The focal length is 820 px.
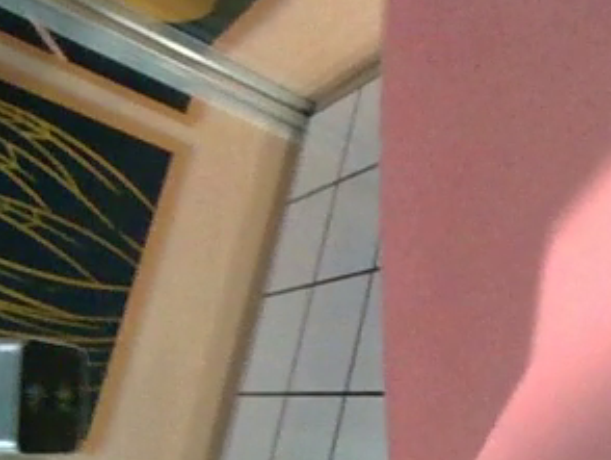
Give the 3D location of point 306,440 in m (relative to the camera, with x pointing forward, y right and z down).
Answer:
(0.646, 0.001, 0.167)

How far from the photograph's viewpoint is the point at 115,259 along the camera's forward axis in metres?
0.844

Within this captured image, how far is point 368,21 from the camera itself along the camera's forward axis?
0.754 m

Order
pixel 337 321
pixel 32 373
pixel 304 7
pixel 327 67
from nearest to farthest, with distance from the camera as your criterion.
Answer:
pixel 32 373 → pixel 337 321 → pixel 304 7 → pixel 327 67

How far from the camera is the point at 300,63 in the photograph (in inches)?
33.77

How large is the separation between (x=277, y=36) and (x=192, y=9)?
8.5 centimetres

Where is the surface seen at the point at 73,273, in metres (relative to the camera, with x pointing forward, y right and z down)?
(0.823, -0.223, 0.044)

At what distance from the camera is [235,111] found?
3.028 feet

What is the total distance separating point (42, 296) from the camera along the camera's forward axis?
2.646ft

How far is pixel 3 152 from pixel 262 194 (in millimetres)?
264

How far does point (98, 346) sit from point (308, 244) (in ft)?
0.763

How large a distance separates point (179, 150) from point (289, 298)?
22.5 cm

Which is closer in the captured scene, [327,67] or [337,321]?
[337,321]

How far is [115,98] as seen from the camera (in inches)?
34.46

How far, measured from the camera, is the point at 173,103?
902mm

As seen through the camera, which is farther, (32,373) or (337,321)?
(337,321)

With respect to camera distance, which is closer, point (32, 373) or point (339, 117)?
point (32, 373)

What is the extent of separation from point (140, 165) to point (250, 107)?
5.35 inches

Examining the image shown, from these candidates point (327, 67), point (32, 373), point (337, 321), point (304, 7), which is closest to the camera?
point (32, 373)

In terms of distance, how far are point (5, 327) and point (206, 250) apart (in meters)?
0.212

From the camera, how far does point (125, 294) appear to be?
0.841m

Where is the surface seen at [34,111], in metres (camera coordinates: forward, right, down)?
(0.836, -0.259, -0.112)

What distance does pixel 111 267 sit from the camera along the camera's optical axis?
84.0 cm
